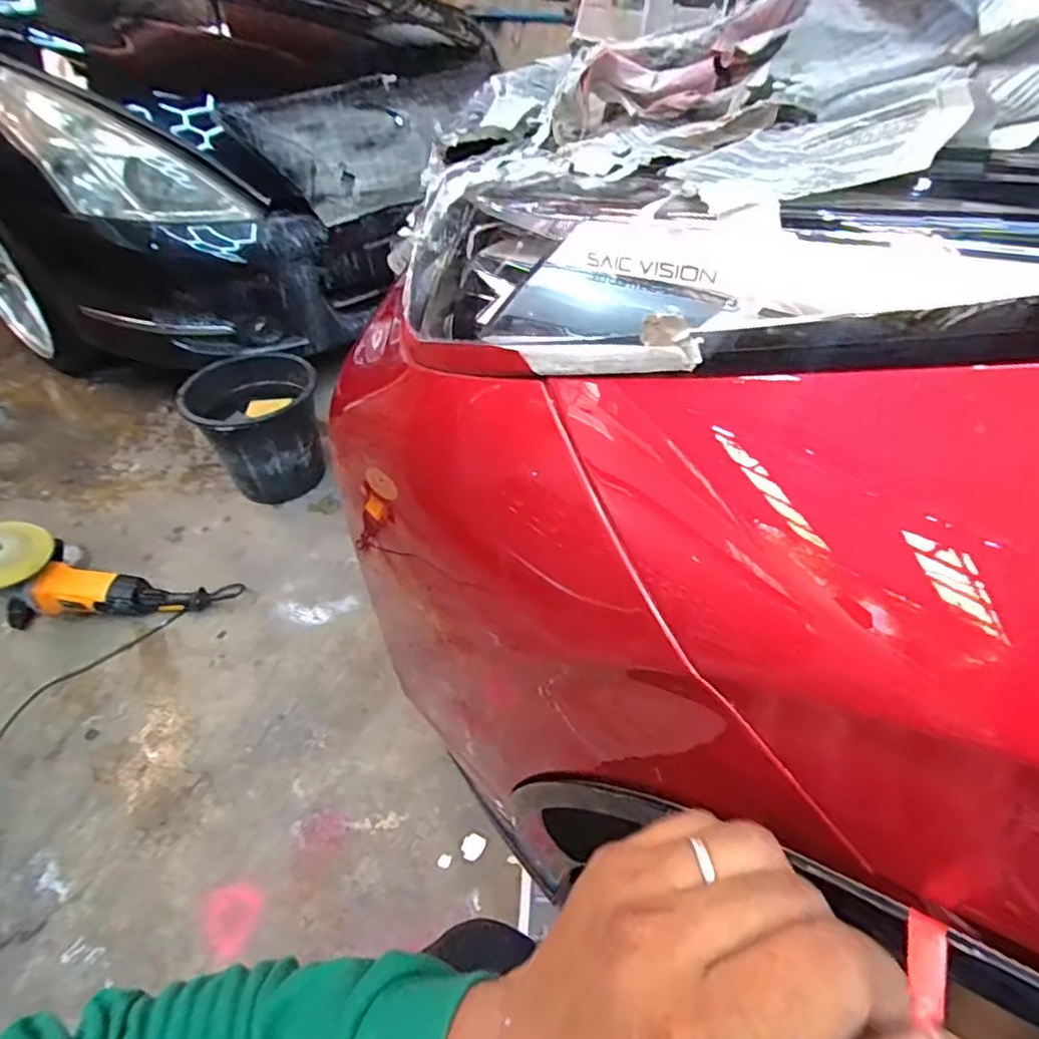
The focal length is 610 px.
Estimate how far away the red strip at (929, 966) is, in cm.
18.9
